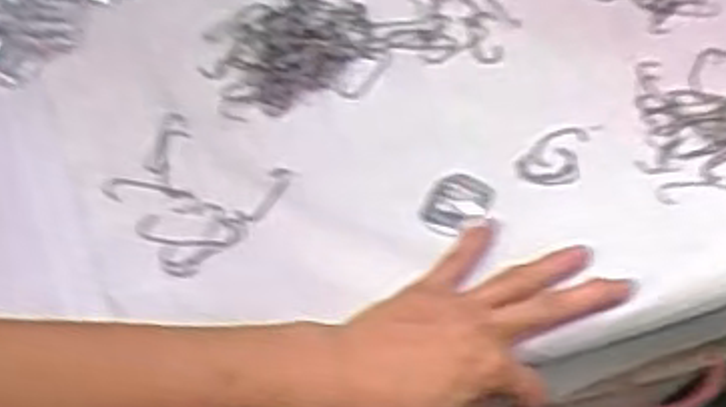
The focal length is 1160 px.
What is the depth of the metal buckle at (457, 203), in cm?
61.1
